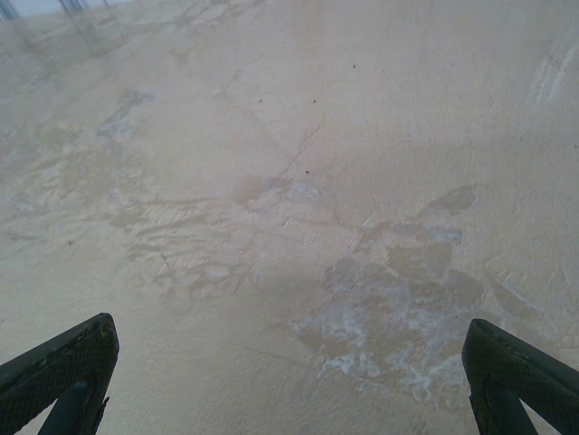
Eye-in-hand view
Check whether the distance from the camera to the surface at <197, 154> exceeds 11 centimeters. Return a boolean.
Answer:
true
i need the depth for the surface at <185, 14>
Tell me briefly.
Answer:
About 36.1 centimeters.
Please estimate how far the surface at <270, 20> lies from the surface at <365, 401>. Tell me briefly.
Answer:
About 31.8 centimeters, straight-line.
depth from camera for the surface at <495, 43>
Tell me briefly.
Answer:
Approximately 25.5 centimeters.
